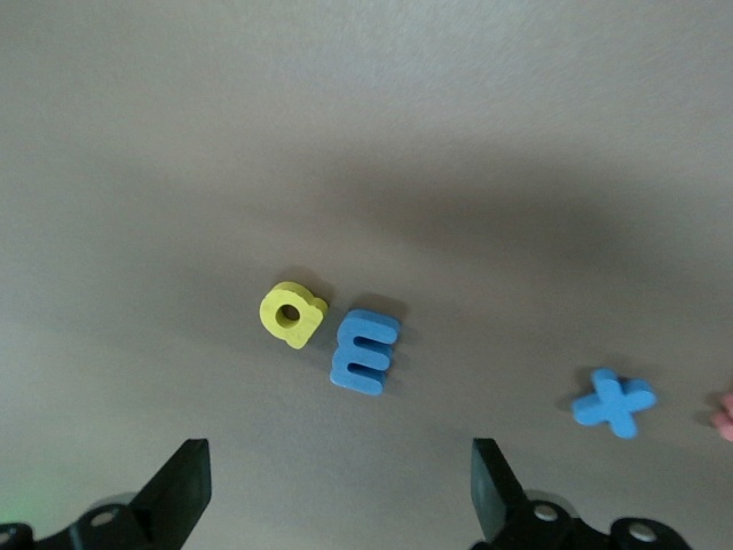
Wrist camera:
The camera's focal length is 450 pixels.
<question>distance from camera to the point at 68,301?
1) 212 mm
2) 323 mm
3) 139 mm
4) 492 mm</question>
<answer>1</answer>
<question>Which is closest to the camera between the point at 341,390 and the point at 365,73?
1) the point at 365,73
2) the point at 341,390</question>
<answer>1</answer>
<question>Need the closer of the point at 190,390 and the point at 75,68 to the camera.
1) the point at 190,390
2) the point at 75,68</question>
<answer>2</answer>
<question>From where this photo was taken, how far away is the point at 450,344?
1) 111 mm
2) 182 mm
3) 67 mm</question>
<answer>2</answer>
<question>Camera distance of the point at 518,383?
1) 183 mm
2) 277 mm</question>
<answer>1</answer>
